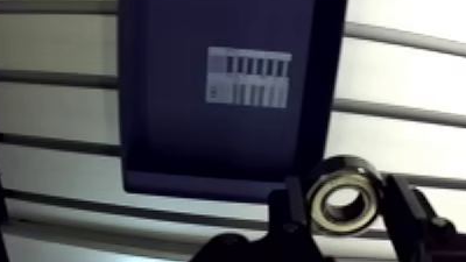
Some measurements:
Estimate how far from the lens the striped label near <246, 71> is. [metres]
about 0.270 m
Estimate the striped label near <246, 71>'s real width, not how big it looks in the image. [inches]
about 1.9 in
